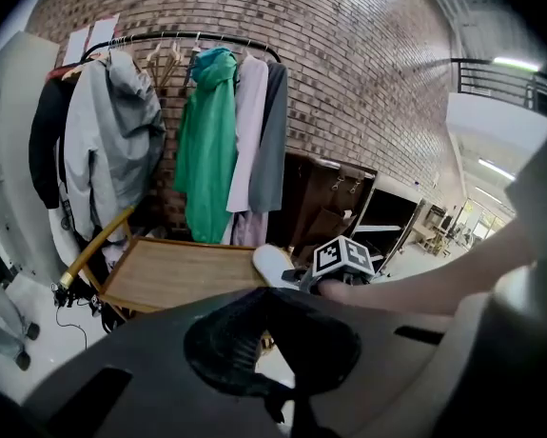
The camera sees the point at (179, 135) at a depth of 607 mm.
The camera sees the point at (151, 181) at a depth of 708 mm.
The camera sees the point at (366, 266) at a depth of 221 mm.
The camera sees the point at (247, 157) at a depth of 438 mm.
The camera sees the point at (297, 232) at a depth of 649 mm.
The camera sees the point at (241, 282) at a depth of 442 mm.
